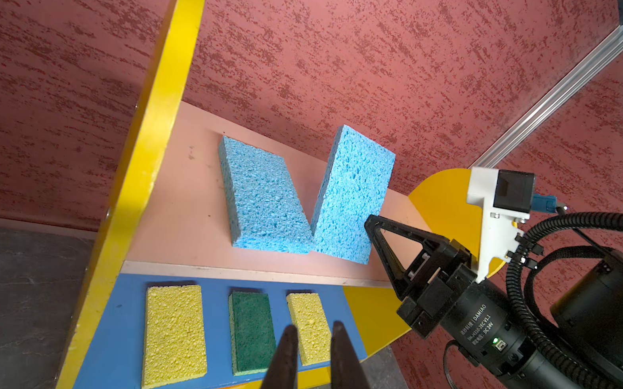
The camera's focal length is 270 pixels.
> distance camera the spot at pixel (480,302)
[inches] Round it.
Around 8 in.
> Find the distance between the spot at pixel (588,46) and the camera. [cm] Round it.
60 cm or so.
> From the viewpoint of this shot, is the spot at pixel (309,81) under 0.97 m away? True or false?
True
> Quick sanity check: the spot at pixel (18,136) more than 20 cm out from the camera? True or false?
True
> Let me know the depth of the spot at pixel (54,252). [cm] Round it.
Approximately 50 cm.
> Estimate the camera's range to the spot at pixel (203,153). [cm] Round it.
26 cm, roughly.
